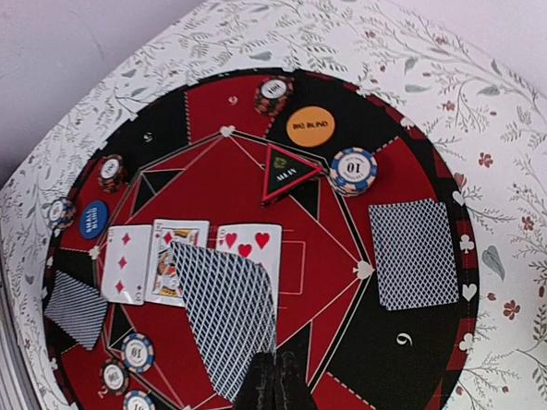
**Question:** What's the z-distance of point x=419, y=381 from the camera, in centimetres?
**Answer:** 20.4 cm.

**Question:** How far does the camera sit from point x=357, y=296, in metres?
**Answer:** 0.242 m.

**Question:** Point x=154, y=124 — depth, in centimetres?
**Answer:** 37.1 cm.

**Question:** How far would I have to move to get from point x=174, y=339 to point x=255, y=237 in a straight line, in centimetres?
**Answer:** 12.2 cm.

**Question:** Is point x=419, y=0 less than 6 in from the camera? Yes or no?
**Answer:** No.

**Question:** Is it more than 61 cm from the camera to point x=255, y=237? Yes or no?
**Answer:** No.

